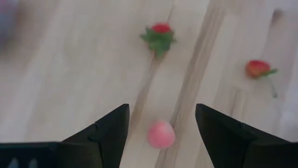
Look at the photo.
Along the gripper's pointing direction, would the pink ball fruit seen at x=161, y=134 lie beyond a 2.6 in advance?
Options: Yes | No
No

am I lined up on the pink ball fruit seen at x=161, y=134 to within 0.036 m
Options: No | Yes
No

